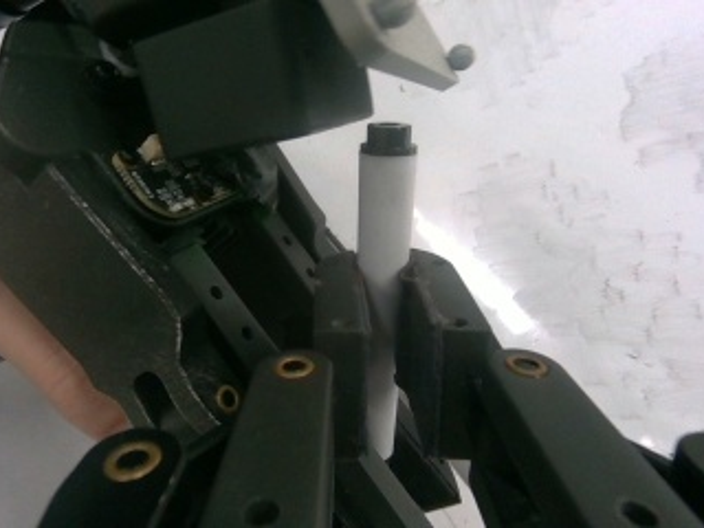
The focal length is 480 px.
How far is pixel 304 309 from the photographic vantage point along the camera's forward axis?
0.324ft

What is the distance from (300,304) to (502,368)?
41 mm

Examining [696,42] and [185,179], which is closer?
[185,179]

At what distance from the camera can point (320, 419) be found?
0.07 metres

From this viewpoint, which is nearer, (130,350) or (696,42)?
(130,350)

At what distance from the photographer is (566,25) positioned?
24.6cm

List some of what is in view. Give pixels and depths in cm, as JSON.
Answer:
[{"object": "whiteboard", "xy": [643, 166], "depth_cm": 21.2}, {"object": "white marker", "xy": [386, 254], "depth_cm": 11.1}]

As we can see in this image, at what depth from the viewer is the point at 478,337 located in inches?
3.51

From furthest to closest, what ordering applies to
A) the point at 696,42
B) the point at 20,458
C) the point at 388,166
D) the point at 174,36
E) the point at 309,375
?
the point at 696,42
the point at 20,458
the point at 388,166
the point at 309,375
the point at 174,36

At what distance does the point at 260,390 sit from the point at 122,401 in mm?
20

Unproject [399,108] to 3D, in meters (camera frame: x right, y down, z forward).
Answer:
(0.025, -0.084, 0.260)

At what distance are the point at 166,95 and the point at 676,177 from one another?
217 mm

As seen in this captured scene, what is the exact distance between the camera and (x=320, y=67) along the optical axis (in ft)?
0.22

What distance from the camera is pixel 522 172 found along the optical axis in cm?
22.7

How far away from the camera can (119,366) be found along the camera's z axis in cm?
6.7

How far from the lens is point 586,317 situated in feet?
0.65

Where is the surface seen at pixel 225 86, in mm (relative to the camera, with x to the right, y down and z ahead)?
(-16, -23, 61)

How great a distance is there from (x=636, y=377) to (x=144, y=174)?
0.19 m
